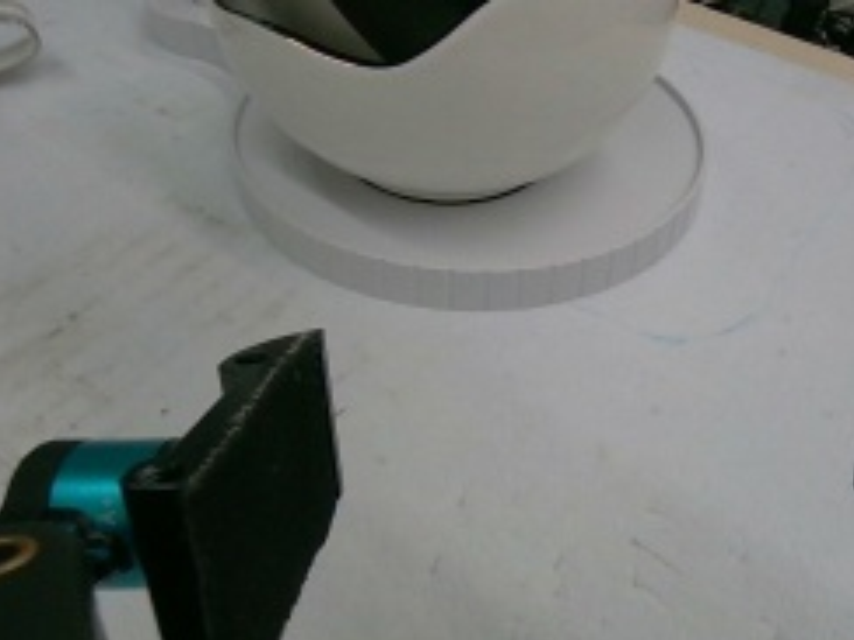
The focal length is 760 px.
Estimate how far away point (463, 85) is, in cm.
18.1
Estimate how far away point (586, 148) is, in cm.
22.1
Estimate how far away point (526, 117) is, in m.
0.194
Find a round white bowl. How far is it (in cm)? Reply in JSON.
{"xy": [453, 127], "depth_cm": 19.2}
